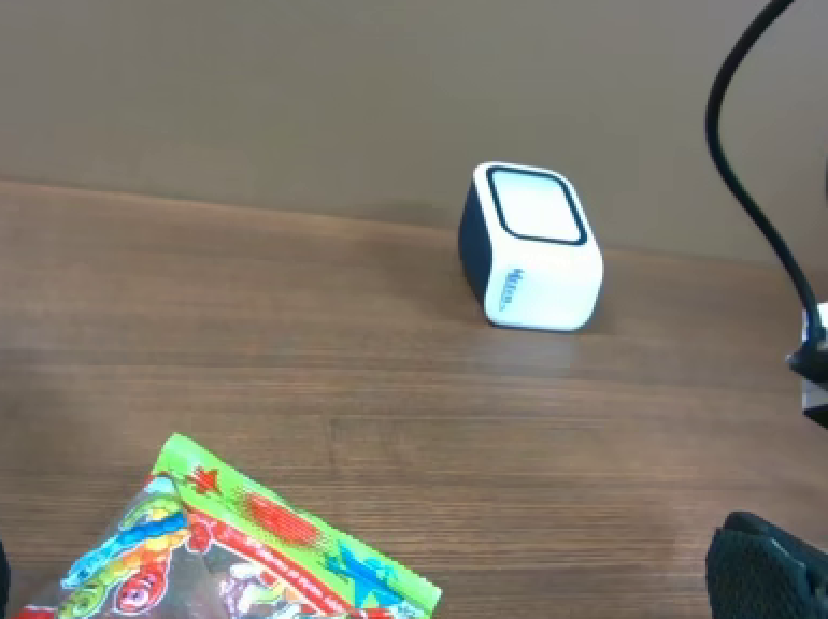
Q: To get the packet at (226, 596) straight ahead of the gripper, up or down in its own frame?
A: Down.
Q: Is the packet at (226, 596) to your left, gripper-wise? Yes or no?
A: Yes.
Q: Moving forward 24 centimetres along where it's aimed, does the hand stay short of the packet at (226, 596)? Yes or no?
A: No.
